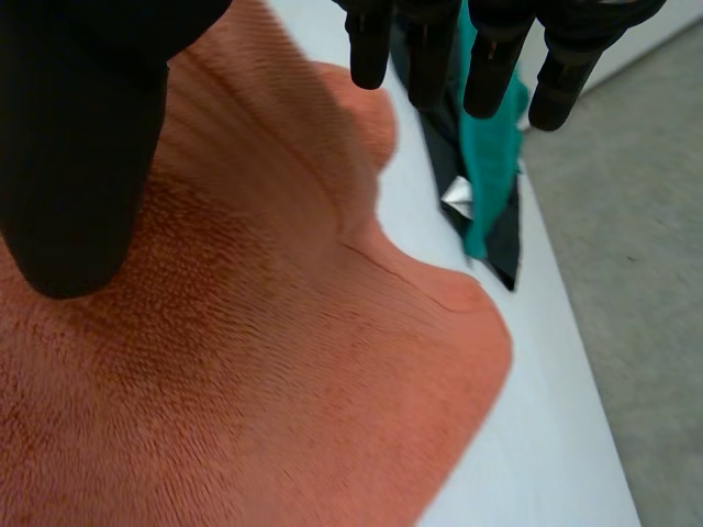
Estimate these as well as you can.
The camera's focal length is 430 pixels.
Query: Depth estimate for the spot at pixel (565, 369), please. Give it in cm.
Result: 51.6 cm.
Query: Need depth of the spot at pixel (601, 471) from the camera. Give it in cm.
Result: 46.7 cm.
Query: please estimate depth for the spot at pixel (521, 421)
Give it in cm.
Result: 37.7 cm.
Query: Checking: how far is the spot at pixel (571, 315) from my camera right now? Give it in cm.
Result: 64.2 cm.
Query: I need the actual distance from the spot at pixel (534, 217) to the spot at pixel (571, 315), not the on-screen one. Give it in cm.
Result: 17.7 cm.
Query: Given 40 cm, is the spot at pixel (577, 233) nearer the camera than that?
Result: Nope.
